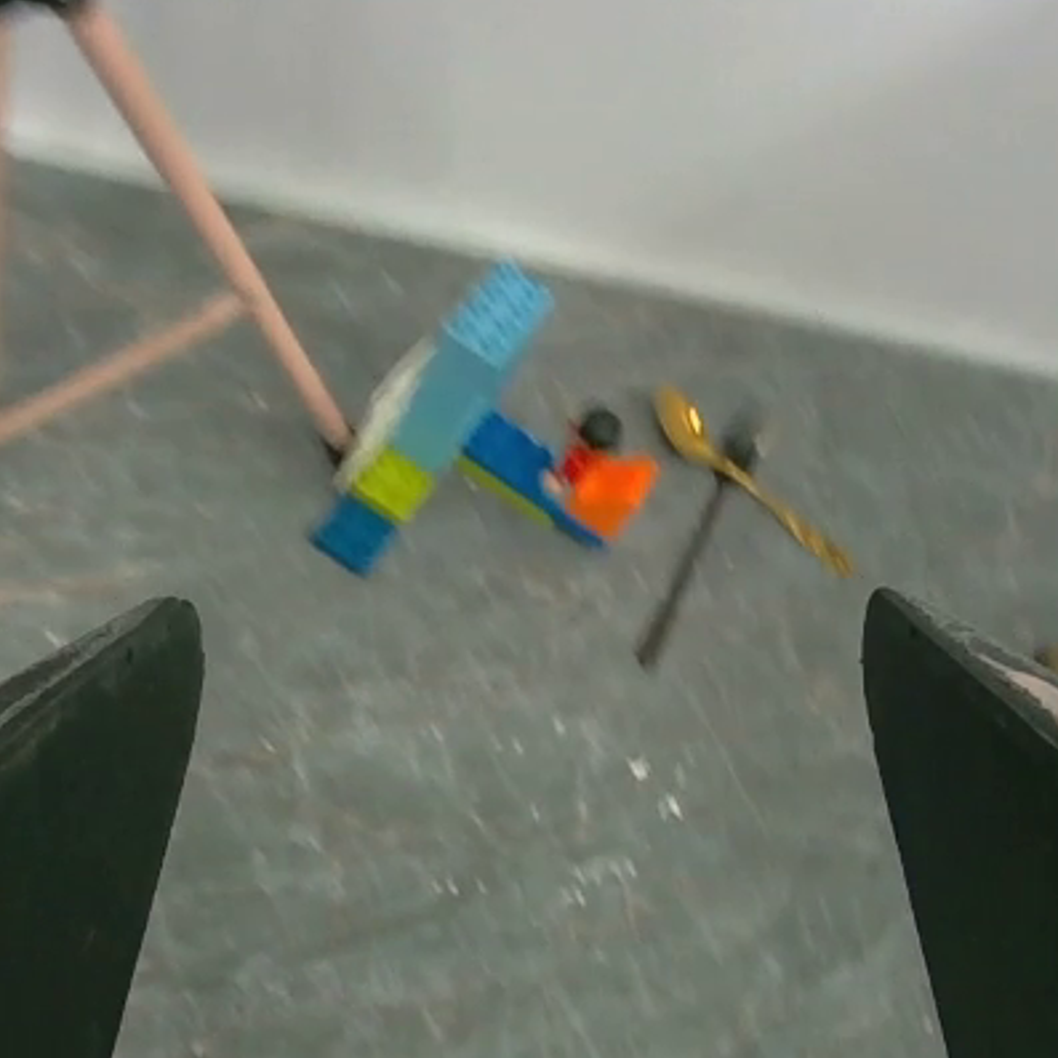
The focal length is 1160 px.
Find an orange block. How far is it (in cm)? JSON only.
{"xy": [619, 478], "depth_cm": 62.2}
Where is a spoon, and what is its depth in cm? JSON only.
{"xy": [675, 411], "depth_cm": 70.5}
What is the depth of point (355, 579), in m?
0.57
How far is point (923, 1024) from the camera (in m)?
0.55
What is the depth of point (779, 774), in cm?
60.3
